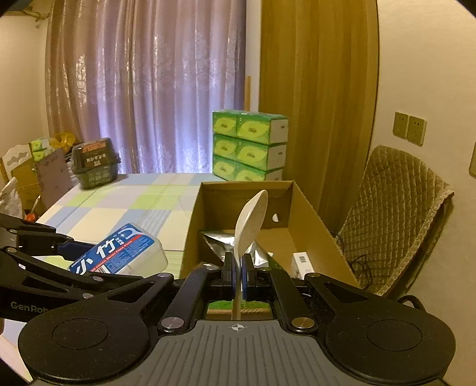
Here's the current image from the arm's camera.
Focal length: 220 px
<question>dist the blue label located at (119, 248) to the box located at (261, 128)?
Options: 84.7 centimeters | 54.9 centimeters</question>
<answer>54.9 centimeters</answer>
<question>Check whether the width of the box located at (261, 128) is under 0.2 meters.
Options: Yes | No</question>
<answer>Yes</answer>
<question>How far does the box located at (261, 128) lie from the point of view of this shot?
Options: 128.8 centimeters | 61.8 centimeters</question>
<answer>61.8 centimeters</answer>
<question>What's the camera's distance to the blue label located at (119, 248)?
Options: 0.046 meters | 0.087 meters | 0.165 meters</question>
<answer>0.165 meters</answer>
